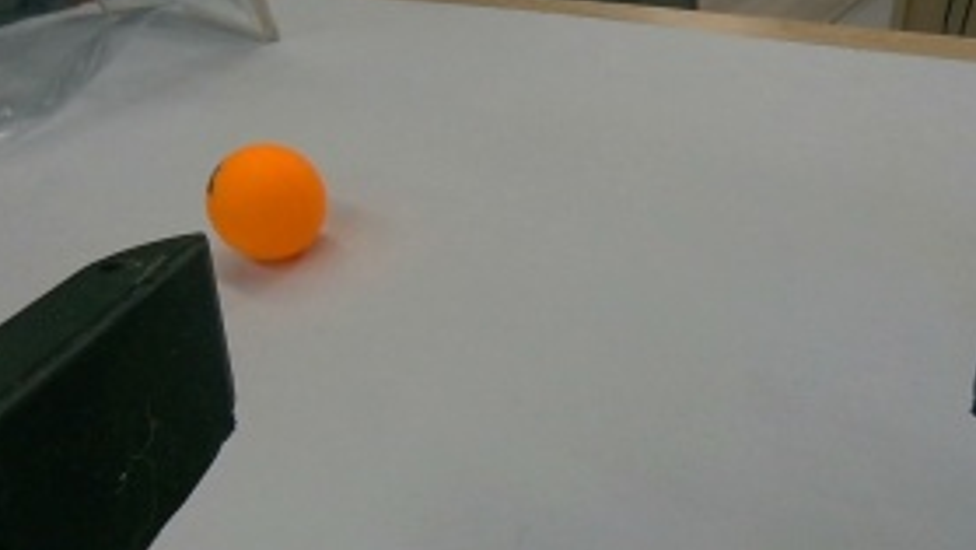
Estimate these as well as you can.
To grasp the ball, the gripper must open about 3.8cm.
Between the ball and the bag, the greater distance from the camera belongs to the bag.
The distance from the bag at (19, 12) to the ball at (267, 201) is 23.8cm.
